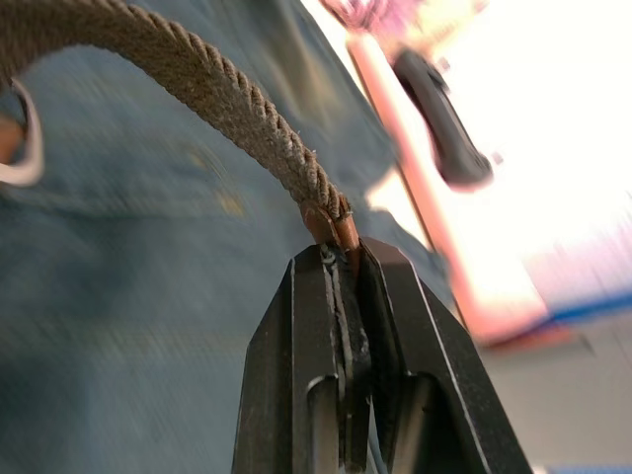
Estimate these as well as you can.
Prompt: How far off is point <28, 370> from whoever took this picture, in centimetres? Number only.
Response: 13.4

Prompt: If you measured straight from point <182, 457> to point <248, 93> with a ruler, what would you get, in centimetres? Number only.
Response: 15.8

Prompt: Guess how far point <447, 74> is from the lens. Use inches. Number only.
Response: 23.0

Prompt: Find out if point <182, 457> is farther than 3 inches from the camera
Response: Yes

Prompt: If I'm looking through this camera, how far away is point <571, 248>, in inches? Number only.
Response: 19.5

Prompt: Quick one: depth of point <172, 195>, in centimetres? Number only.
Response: 20.8

